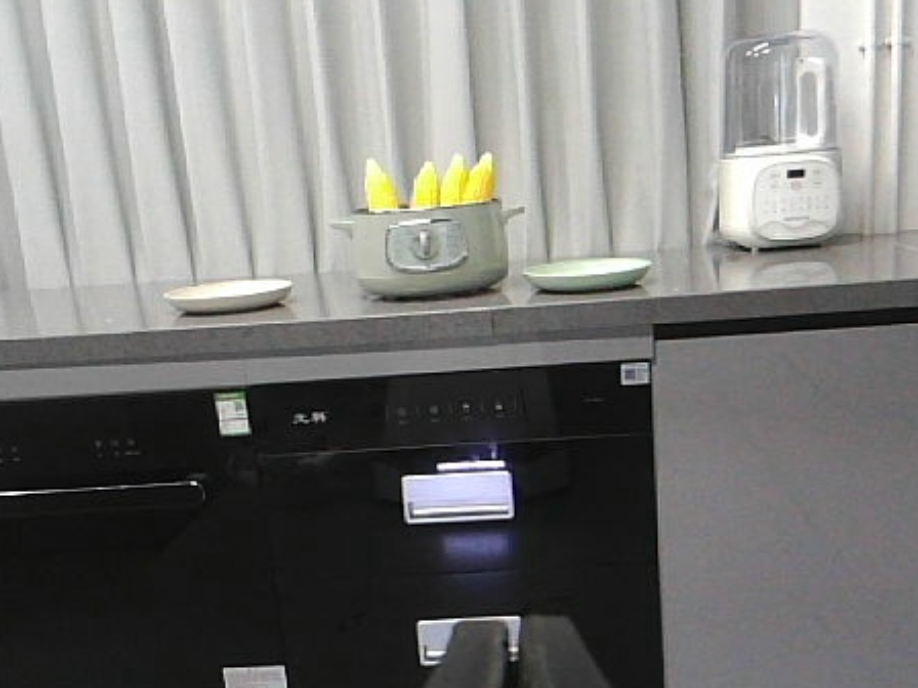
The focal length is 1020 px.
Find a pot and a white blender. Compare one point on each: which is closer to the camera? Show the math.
Pot: at (412, 250), depth ≈ 148.1 cm
White blender: at (781, 164), depth ≈ 175.1 cm
Compare the depths: 148.1 < 175.1
Closer: pot
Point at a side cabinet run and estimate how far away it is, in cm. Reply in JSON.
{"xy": [822, 451], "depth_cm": 146.3}
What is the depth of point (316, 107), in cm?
194.5
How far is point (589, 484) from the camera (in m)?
1.495
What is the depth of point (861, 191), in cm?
194.3
